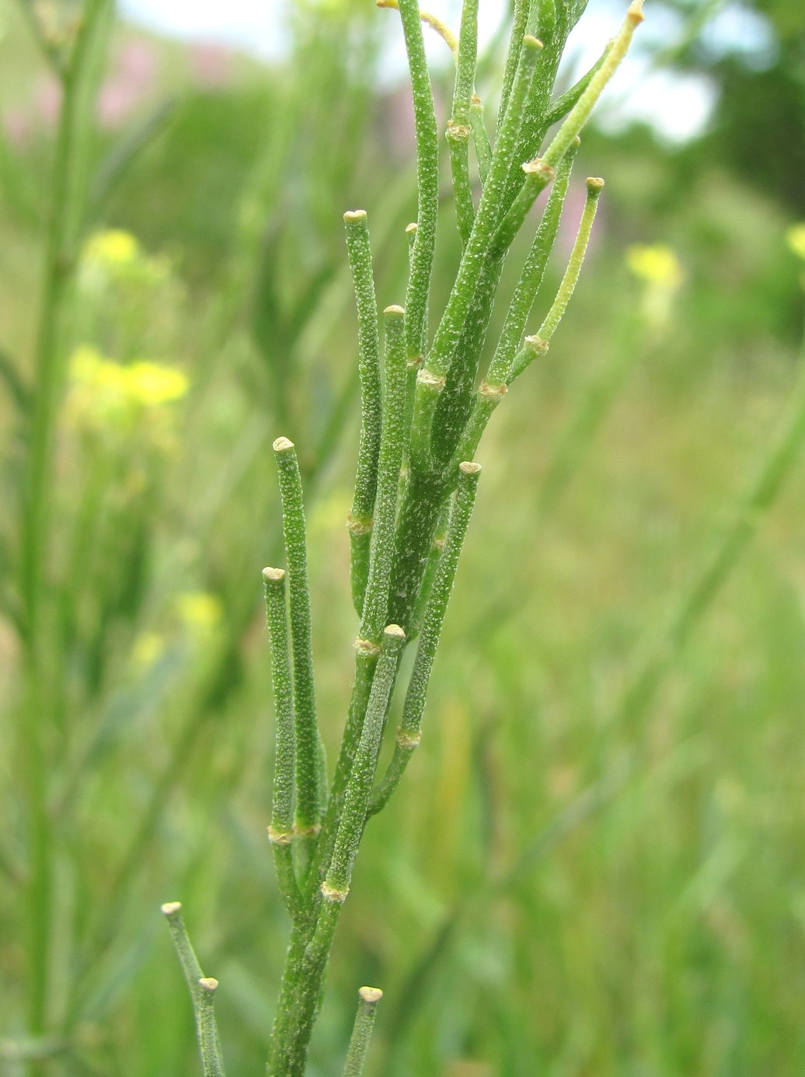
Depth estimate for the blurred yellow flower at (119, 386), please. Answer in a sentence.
The depth of the blurred yellow flower at (119, 386) is 296mm.
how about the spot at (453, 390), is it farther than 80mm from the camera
yes
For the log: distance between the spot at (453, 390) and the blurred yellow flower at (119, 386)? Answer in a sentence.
The spot at (453, 390) and the blurred yellow flower at (119, 386) are 145mm apart.
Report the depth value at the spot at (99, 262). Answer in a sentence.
The scene depth at the spot at (99, 262) is 331mm.
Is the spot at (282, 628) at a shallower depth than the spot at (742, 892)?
yes
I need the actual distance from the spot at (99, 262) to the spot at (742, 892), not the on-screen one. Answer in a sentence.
As the crow flies, the spot at (99, 262) to the spot at (742, 892) is 219mm.
